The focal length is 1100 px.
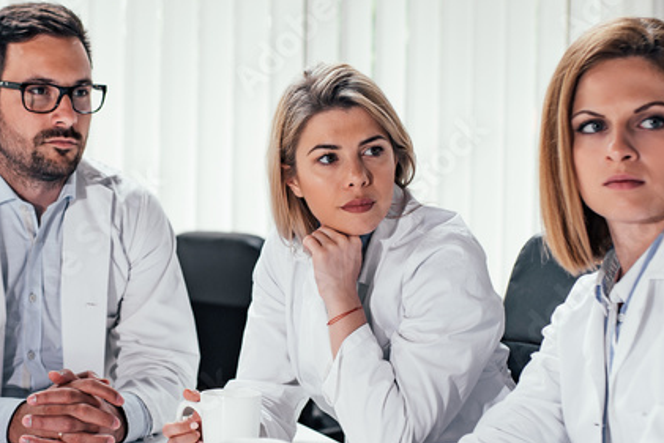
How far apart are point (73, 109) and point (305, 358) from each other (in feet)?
2.28

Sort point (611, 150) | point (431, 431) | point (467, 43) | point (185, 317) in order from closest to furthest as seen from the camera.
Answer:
point (611, 150) → point (431, 431) → point (185, 317) → point (467, 43)

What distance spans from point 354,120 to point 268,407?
557 millimetres

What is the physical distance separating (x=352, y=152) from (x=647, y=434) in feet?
2.79

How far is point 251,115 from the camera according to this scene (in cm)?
378

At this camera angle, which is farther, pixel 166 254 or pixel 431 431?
pixel 166 254

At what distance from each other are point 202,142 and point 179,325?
1542mm

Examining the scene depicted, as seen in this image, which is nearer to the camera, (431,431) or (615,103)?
(615,103)

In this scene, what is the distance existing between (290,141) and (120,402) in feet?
2.02

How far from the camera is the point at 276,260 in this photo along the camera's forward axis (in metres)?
2.24

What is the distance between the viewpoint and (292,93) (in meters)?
2.19

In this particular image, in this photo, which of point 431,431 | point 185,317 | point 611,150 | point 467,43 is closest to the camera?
point 611,150

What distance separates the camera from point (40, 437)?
181cm

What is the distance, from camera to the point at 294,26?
12.6 feet

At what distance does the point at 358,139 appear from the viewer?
2.08 meters

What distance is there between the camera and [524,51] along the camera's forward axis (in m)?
4.13

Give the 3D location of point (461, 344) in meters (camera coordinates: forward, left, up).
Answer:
(1.97, -0.23, -0.22)

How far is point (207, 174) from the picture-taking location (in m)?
3.77

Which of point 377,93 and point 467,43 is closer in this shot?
point 377,93

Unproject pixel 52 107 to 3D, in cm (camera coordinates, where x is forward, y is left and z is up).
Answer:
(221, 57, 23)

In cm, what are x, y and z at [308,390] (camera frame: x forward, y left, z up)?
(216, 5, -33)

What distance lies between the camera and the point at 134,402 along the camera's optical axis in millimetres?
1934

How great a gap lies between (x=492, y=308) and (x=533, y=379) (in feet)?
0.97
